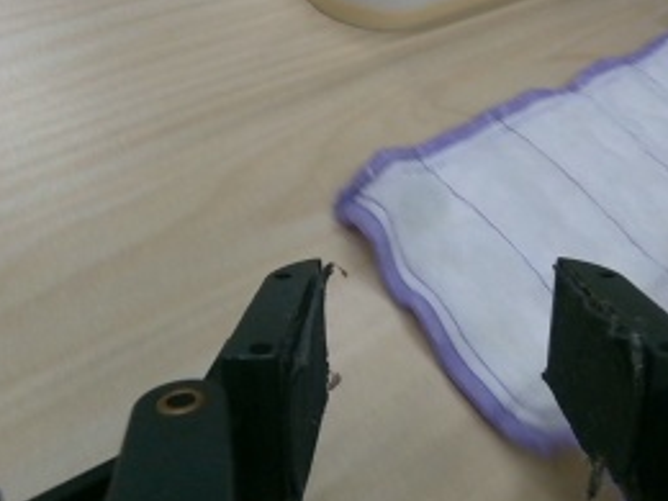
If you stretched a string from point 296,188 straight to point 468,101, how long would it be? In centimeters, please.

8.7 centimeters

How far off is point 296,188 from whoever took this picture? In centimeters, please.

18.9 centimeters

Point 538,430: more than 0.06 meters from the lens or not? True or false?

True

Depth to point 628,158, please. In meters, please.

0.215 meters

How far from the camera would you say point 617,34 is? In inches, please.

10.6 inches

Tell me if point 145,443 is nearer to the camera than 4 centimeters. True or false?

False

